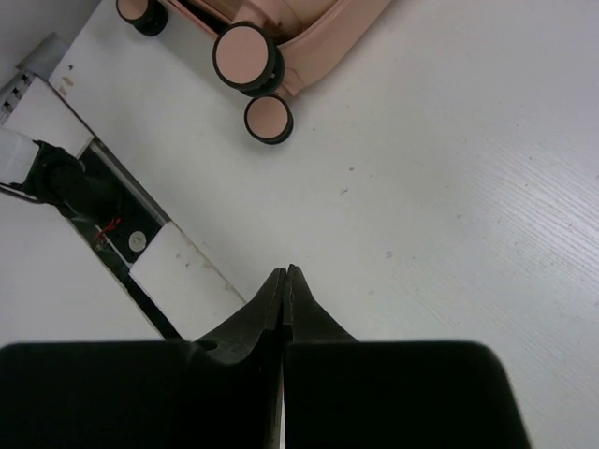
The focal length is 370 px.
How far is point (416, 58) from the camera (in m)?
0.420
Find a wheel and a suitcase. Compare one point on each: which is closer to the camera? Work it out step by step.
Wheel: pixel (269, 117), depth ≈ 41.5 cm
Suitcase: pixel (292, 44), depth ≈ 34.4 cm
Compare the depths: 34.4 < 41.5
Answer: suitcase
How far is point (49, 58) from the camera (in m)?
0.673
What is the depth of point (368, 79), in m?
0.437
